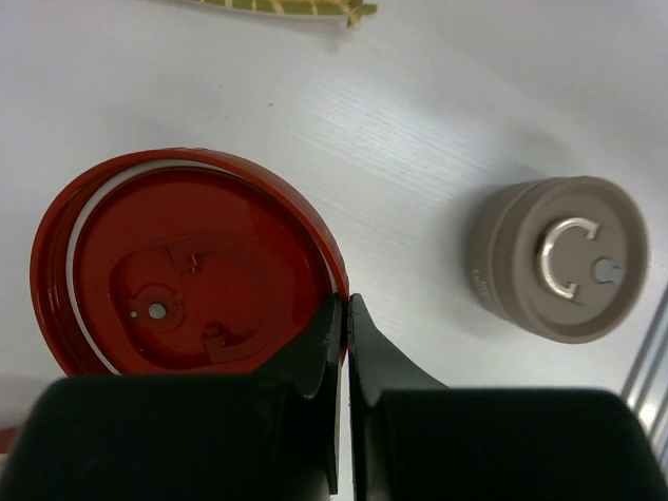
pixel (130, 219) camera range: 5.8 inches
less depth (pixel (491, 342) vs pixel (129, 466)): pixel (129, 466)
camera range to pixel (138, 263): 6.0 inches
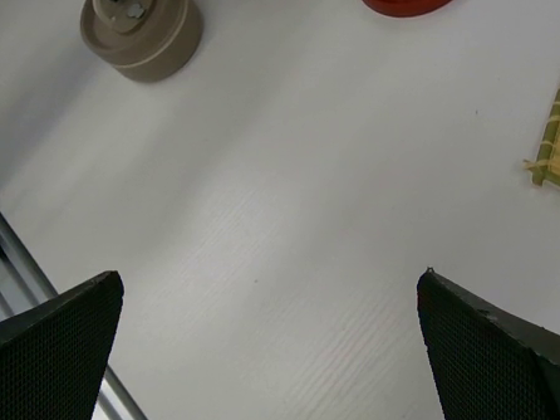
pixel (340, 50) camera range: 18.6 inches
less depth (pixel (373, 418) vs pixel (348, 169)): pixel (373, 418)
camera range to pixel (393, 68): 17.7 inches
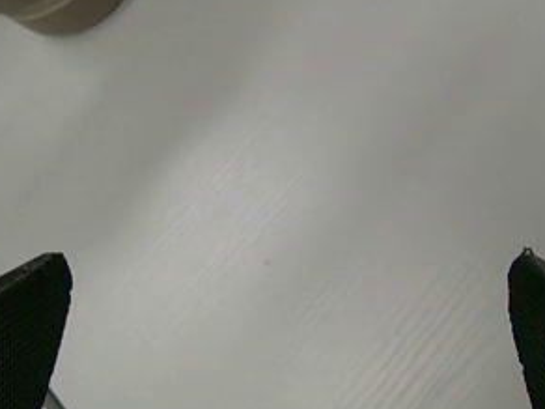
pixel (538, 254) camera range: 14.8 inches
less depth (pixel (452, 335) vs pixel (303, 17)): pixel (452, 335)
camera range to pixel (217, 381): 17.0 inches
